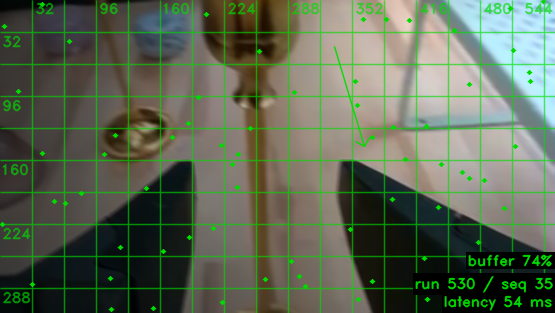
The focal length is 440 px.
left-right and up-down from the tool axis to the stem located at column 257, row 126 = 0.4 centimeters to the left, then 0.7 centimeters up
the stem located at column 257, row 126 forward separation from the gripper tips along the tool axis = 2.0 centimeters
